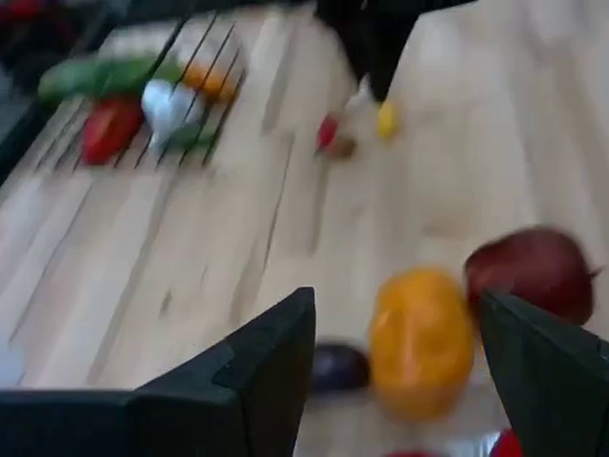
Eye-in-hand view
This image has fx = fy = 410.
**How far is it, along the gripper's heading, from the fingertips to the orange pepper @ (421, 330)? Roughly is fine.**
roughly 4 inches

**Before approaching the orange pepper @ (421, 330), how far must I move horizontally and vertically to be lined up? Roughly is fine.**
1 inch right, 3 inches down

